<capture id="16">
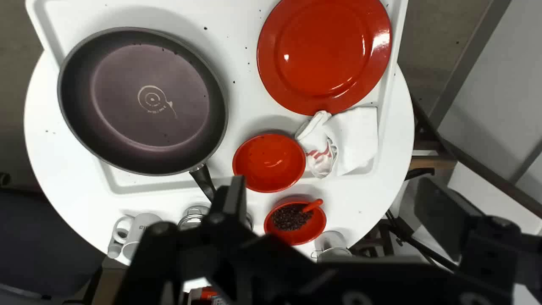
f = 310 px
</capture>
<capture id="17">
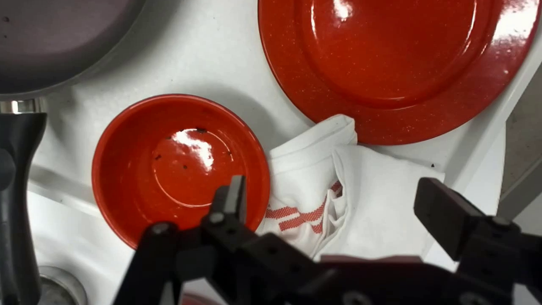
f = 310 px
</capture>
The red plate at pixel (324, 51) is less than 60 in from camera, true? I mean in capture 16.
yes
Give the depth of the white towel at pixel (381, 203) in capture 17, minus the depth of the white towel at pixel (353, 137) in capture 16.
-14.6 in
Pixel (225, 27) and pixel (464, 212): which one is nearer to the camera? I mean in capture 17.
pixel (464, 212)
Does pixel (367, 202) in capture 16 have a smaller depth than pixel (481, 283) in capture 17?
no
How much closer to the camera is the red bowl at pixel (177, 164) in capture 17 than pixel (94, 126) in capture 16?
12.1 in
